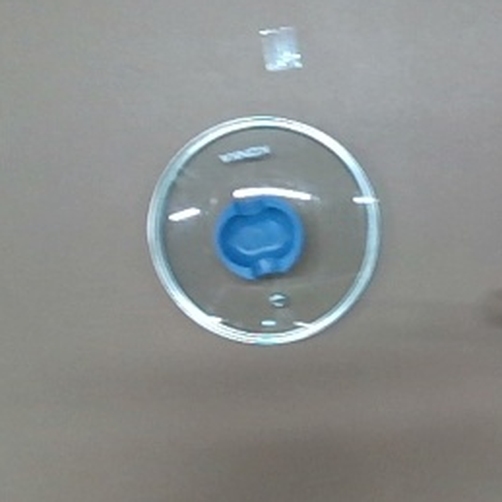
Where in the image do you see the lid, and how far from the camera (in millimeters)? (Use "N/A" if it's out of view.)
262,231, 545 mm
